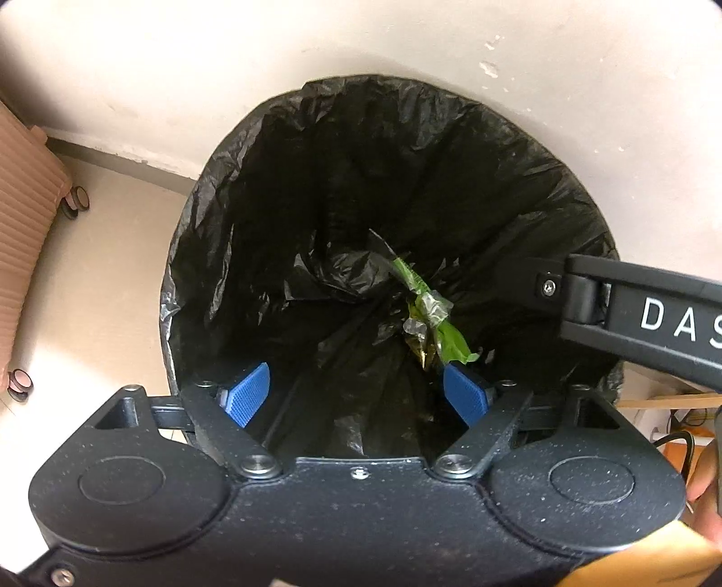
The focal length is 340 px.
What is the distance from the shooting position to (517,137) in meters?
0.193

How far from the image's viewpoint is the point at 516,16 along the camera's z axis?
0.408ft

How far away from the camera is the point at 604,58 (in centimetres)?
11.9

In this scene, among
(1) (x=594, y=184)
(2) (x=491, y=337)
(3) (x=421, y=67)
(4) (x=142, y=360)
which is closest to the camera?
(3) (x=421, y=67)

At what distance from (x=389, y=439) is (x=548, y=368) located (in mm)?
141

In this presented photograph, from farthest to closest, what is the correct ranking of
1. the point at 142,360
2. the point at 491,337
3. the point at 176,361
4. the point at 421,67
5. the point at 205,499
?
the point at 142,360, the point at 491,337, the point at 421,67, the point at 176,361, the point at 205,499

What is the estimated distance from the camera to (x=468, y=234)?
0.275 meters

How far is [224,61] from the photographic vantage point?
225 mm

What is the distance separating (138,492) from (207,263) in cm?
14.4

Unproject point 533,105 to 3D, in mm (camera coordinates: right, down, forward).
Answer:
(117, -121, 182)

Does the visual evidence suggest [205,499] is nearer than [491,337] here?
Yes

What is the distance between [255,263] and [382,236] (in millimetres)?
136

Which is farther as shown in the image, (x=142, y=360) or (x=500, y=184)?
(x=142, y=360)

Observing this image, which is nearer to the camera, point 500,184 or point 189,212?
point 189,212

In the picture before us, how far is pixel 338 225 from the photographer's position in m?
0.303

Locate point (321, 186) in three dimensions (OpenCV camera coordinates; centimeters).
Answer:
(-2.9, -7.7, 25.3)

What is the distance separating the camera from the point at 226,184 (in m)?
0.164

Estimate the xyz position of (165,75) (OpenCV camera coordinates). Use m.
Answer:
(-0.197, -0.213, 0.251)

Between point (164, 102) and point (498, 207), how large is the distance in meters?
0.368

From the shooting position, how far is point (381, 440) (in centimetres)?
25.3

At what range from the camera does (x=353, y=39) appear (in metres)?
0.181

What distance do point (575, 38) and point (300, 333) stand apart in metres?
0.299

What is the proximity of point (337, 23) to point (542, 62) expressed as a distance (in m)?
0.131
